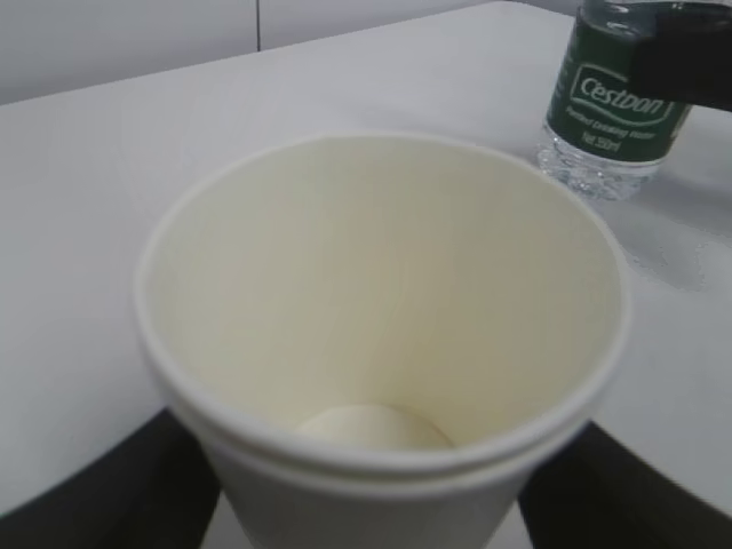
What's the z-distance of point (229, 121) from the camera in centimetres?
35.0 centimetres

Depth reading at point (197, 516) in centimetres?
10.1 centimetres

Find the distance between point (48, 48) and the camera. [centimetres]
36.7 centimetres

34 centimetres — is point (150, 222) closer than that to the camera?
Yes

camera to point (448, 32) distance pls
[centimetres]
57.8 centimetres

